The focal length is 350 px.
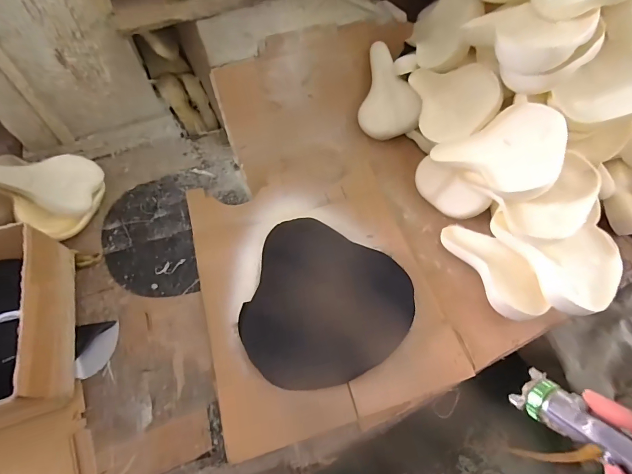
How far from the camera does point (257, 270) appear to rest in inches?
31.20

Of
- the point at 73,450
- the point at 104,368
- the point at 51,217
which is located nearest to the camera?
the point at 73,450

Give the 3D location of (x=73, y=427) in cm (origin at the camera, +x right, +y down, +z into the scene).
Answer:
(-43.2, 33.9, 63.8)

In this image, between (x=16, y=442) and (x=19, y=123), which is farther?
(x=19, y=123)

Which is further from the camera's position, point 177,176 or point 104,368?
point 177,176

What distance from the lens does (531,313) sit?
0.682 m

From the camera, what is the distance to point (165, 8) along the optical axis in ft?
2.430

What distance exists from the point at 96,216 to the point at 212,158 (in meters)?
0.321

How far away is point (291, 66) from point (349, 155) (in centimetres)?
28.1

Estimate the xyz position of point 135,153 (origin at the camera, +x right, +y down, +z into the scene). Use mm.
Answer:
(-504, -235, 989)

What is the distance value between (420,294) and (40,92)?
3.257ft

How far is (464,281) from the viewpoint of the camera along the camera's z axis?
77.0cm

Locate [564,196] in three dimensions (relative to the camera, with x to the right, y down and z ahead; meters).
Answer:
(0.502, -0.081, 0.677)

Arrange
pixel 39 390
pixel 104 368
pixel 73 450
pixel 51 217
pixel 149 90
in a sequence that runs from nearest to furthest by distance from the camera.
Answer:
pixel 39 390 → pixel 73 450 → pixel 104 368 → pixel 51 217 → pixel 149 90

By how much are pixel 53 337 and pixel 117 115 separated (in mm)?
608

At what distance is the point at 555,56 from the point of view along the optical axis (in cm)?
60.8

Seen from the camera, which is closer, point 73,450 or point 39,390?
point 39,390

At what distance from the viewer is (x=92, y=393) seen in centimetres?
67.1

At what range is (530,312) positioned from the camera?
0.684 m

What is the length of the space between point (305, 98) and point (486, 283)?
67.7 centimetres

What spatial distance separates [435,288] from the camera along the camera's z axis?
76.5 cm

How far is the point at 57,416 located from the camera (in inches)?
24.98

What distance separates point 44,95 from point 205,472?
2.953 feet
